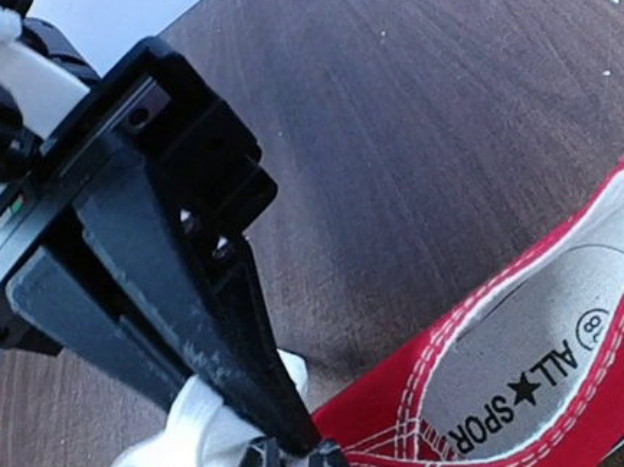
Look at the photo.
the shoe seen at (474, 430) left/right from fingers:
Right: 56 mm
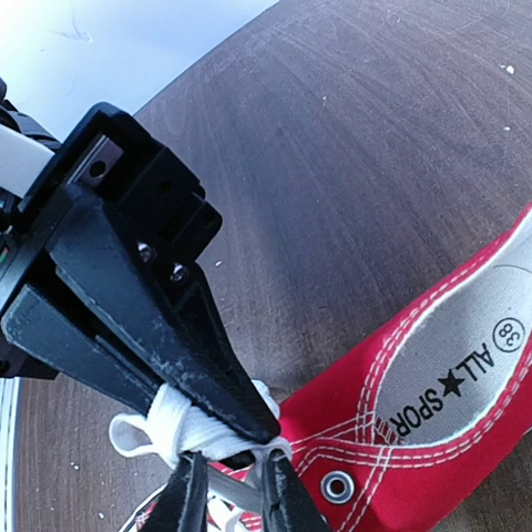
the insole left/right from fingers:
Right: 81 mm
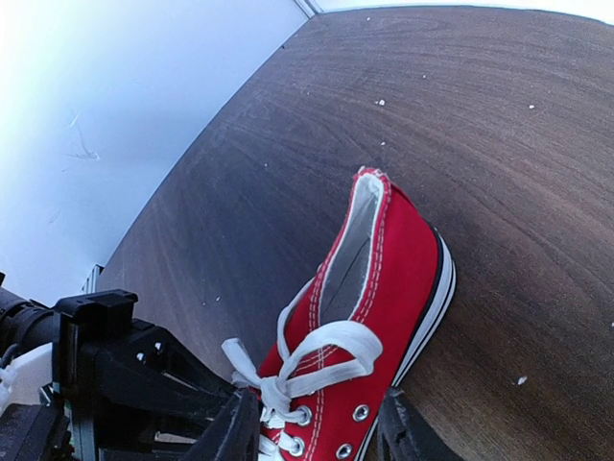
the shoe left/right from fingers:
Right: 14 mm
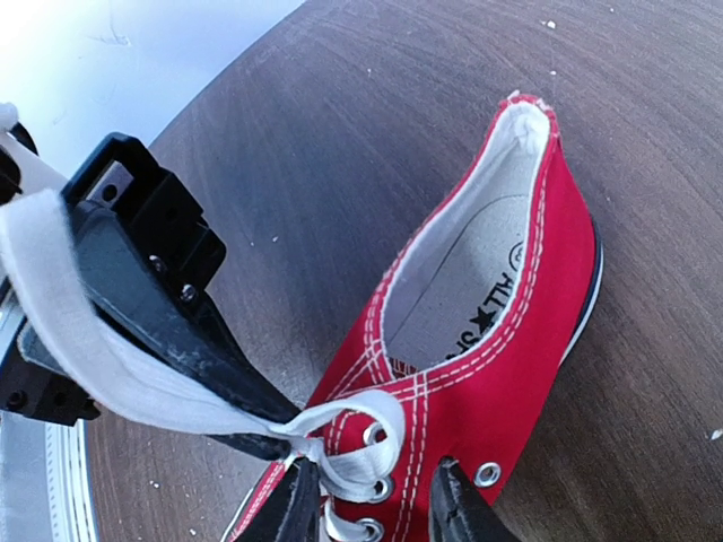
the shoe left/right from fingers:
Right: 35 mm
